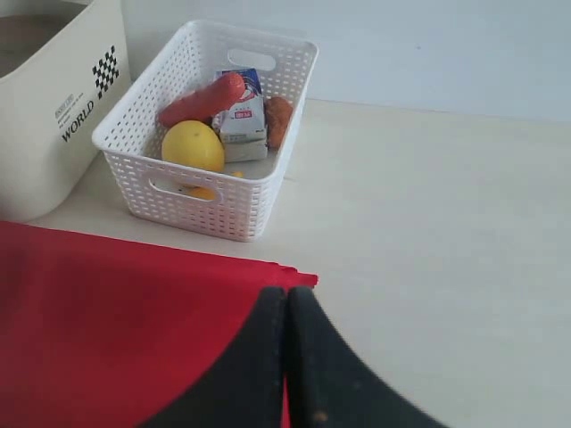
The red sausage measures 1.0 in across.
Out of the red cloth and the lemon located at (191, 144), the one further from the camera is the lemon.
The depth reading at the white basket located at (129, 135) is 15.2 in.
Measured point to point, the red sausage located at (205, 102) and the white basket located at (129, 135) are 2.9 in apart.
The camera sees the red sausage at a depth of 16.1 in.
